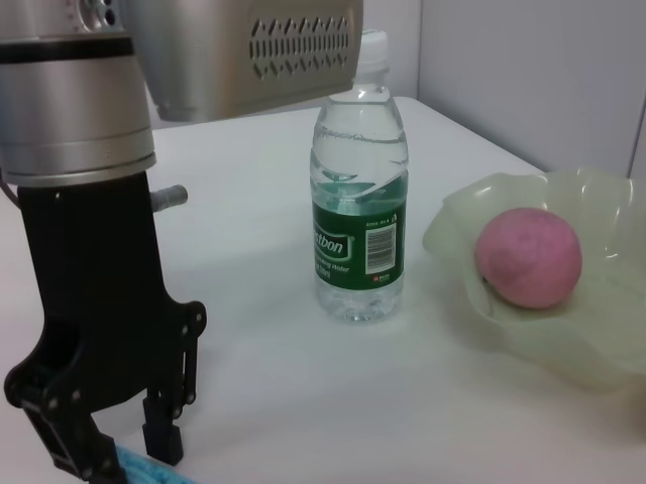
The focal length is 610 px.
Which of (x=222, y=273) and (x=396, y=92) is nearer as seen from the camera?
(x=222, y=273)

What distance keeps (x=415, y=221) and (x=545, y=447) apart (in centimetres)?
24.6

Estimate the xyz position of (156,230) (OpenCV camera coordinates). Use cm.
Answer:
(-14.5, -1.1, 51.5)

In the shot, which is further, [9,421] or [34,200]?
[9,421]

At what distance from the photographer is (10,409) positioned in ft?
1.112

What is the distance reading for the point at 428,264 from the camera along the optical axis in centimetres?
45.8

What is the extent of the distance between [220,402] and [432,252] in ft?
0.501

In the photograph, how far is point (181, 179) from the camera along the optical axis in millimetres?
603

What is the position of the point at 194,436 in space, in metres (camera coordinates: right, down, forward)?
(-0.070, 0.100, 0.320)

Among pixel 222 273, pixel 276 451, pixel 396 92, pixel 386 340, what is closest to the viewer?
pixel 276 451

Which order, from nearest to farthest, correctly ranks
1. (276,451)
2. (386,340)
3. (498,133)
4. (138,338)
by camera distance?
1. (138,338)
2. (276,451)
3. (386,340)
4. (498,133)

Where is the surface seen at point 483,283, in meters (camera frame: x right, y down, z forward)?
(0.103, 0.027, 0.409)

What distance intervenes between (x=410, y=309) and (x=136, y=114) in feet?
0.800

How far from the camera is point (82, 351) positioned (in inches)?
8.96

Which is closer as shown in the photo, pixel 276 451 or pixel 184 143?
pixel 276 451

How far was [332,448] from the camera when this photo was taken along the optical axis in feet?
1.018

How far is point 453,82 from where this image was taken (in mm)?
753

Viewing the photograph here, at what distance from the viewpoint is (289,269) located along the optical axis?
17.98 inches

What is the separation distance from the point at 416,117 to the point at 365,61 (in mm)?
439

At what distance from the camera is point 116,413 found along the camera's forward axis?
335mm

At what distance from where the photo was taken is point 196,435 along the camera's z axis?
12.62 inches

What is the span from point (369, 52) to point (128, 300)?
181 mm

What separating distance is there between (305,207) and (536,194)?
197 mm
